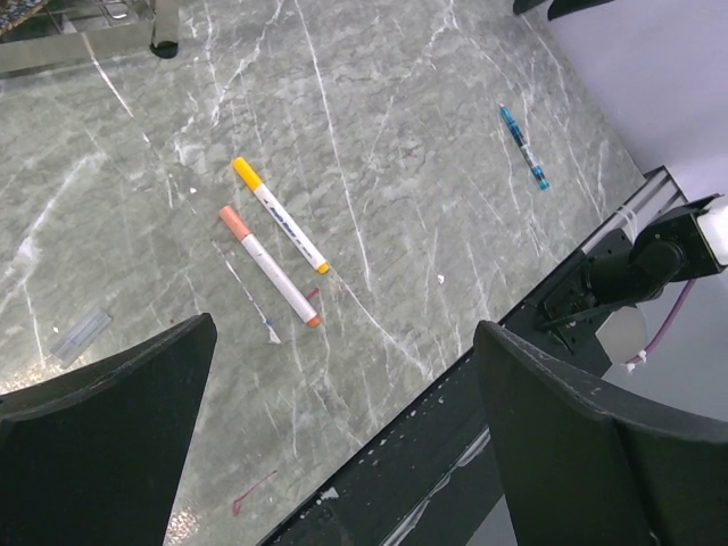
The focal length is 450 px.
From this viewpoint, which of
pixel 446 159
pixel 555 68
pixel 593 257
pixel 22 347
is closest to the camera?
pixel 22 347

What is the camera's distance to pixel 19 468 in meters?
0.07

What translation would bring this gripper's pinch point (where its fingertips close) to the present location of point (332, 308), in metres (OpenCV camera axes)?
(-0.020, 0.011, 0.242)

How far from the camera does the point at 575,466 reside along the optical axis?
7.8 cm

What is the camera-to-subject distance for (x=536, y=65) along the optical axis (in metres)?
0.62

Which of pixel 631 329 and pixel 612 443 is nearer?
pixel 612 443

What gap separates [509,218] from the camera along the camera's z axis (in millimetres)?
514

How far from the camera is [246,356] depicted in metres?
0.35

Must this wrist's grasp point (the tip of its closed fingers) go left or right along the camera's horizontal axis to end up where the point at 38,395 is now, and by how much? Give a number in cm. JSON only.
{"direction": "left", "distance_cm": 5.5}

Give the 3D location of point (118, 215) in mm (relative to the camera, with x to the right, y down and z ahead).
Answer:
(-185, -46, 336)

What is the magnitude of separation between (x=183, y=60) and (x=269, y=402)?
1.004 feet

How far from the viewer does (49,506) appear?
7.4 cm

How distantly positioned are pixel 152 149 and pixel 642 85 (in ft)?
2.23

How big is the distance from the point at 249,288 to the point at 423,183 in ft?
0.72

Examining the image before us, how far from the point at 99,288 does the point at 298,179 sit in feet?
0.61

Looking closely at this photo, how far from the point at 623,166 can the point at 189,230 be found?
609mm

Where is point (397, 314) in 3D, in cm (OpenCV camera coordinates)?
(3.3, 3.6, 41.7)

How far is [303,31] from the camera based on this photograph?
458mm

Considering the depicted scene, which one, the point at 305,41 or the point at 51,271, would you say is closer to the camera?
the point at 51,271

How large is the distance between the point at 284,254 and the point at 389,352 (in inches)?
5.04

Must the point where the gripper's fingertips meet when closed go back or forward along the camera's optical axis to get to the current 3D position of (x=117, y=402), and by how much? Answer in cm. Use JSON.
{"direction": "back", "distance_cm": 5.7}

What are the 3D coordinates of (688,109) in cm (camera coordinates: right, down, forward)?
(46.4, -23.6, 62.7)

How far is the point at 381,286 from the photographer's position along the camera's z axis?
1.371 ft

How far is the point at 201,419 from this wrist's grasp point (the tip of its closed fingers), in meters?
0.23

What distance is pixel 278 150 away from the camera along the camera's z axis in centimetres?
40.9

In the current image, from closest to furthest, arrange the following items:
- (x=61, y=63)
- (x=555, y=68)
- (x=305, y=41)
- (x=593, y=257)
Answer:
(x=61, y=63) → (x=305, y=41) → (x=593, y=257) → (x=555, y=68)

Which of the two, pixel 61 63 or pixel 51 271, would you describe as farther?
pixel 61 63
